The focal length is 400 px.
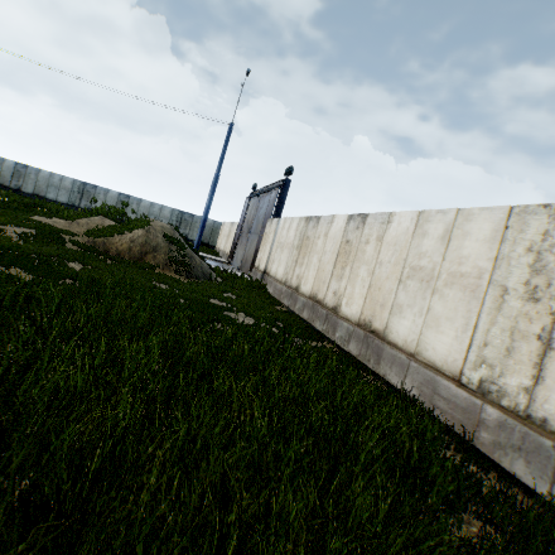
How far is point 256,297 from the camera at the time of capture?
15.8 m

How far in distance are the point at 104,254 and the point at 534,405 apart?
13.3 meters

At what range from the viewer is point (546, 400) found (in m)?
5.57

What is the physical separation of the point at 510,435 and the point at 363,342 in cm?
419

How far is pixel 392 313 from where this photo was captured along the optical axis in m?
9.16

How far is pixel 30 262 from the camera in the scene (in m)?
8.97

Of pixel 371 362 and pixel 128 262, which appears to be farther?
pixel 128 262

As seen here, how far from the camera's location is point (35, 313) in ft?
17.2

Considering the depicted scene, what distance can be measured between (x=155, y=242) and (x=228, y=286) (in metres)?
3.48

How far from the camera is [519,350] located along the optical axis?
6101mm

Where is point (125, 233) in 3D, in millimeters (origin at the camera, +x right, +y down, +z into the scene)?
(-6071, -1744, 15376)

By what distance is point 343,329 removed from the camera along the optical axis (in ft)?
36.1

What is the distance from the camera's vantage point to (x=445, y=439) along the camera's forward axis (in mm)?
6776

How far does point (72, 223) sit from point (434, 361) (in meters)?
13.8

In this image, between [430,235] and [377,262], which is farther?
[377,262]

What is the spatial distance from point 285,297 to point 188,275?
3982 millimetres

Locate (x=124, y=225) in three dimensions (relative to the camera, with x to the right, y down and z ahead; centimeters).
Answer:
(-636, -218, 1596)

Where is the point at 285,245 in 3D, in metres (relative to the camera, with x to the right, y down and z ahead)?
(0.29, -1.50, 18.36)

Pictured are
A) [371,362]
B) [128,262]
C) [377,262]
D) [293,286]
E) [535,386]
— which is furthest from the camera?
[293,286]

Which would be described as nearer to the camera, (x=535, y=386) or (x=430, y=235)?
(x=535, y=386)

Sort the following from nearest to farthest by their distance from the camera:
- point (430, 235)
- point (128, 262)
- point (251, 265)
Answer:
point (430, 235) < point (128, 262) < point (251, 265)

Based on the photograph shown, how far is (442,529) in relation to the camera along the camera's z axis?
3.68 meters

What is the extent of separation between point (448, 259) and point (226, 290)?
900cm
